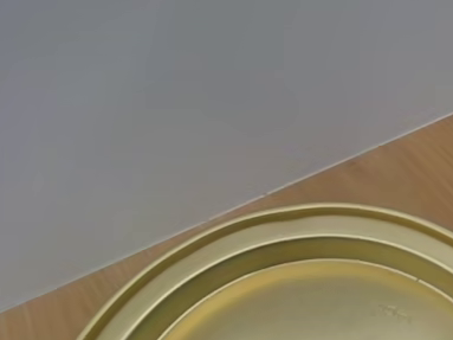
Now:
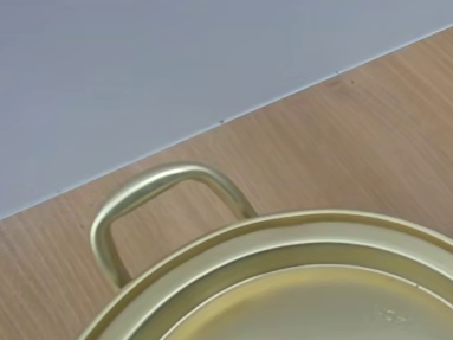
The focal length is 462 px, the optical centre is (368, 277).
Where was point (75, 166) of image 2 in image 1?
[159, 227]
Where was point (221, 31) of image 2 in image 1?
[269, 134]
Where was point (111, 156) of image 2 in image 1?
[185, 220]
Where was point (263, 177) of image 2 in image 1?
hidden
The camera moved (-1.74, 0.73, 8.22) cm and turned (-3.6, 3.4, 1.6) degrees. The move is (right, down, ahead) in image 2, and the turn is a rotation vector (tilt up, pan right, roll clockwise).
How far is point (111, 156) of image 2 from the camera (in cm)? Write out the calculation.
In image 1: (185, 220)
Lens distortion: small
Without the rotation = (185, 220) rotated by (3.6, -3.4, -1.6) degrees = (149, 194)
Shift in x = 149 - 111 = 38 px
Pixels from centre = 149 - 368 = -219 px
Depth = (focal length · move right - pixels from centre · move ahead) / shift = (462 · (-1.74) - (-219) · 8.22) / 38 = (-803.88 - (-1800.18)) / 38 = 996.3 / 38 = 26.2 cm
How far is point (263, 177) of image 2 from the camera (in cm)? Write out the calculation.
In image 1: hidden, so can't triangulate
Estimated depth ≈ 26.7 cm
